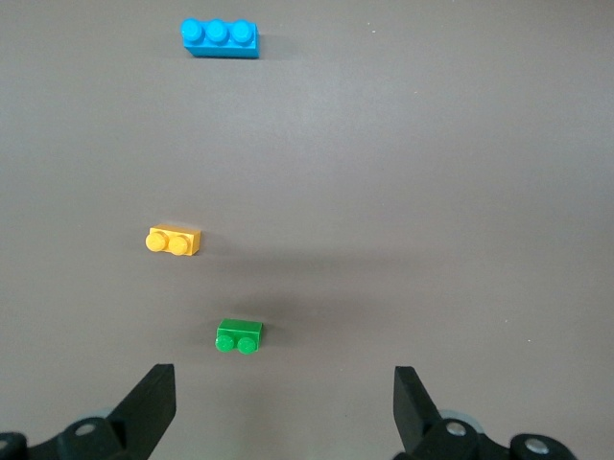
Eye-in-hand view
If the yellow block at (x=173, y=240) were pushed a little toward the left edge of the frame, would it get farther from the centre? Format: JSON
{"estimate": "yes"}
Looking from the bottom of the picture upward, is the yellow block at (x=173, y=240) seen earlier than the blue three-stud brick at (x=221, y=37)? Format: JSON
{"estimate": "yes"}
